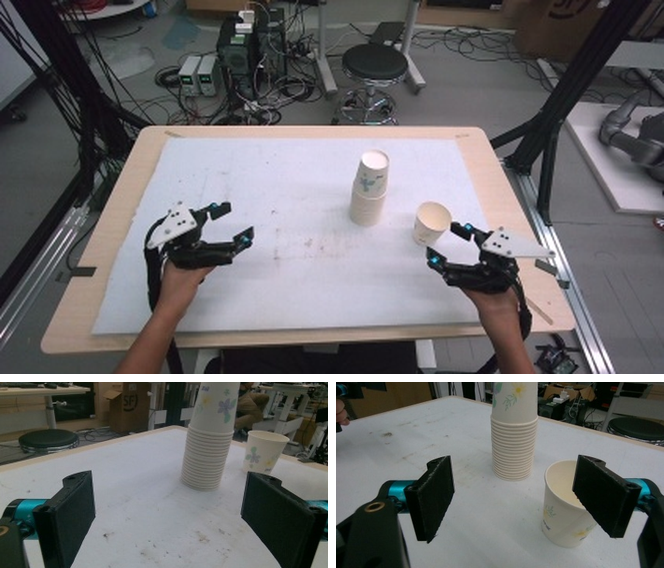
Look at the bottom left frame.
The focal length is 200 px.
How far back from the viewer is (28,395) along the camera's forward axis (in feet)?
4.189

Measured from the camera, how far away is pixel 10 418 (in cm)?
173.6

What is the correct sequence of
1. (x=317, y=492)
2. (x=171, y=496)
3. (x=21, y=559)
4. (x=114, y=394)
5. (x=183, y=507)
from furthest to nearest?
(x=114, y=394) → (x=317, y=492) → (x=171, y=496) → (x=183, y=507) → (x=21, y=559)

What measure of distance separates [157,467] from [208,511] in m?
0.160

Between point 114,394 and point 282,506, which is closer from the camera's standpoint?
point 282,506

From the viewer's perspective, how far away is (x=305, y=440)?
9.918 ft

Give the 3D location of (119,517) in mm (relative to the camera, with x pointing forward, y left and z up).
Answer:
(261, 59, -56)

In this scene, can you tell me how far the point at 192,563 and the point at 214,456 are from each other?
6.85 inches

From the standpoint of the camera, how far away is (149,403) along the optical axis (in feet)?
9.137

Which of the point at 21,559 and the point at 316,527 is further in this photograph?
the point at 316,527

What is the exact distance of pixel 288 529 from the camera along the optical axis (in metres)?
0.077

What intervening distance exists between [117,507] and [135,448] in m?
0.269

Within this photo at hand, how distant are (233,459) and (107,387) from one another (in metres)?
2.665

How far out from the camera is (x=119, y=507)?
281mm

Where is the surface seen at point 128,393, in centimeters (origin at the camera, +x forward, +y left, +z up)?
(254.8, 45.0, 102.5)

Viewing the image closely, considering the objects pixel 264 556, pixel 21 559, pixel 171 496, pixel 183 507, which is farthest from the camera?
pixel 171 496

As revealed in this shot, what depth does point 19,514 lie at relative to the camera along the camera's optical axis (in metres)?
0.070

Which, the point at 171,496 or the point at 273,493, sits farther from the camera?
the point at 171,496

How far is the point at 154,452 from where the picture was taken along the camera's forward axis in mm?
504

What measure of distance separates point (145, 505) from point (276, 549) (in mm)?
225

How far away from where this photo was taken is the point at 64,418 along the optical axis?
2516mm

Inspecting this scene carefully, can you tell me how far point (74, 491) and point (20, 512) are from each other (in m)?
0.020

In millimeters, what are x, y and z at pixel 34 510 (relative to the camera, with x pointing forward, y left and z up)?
(64, 43, -12)
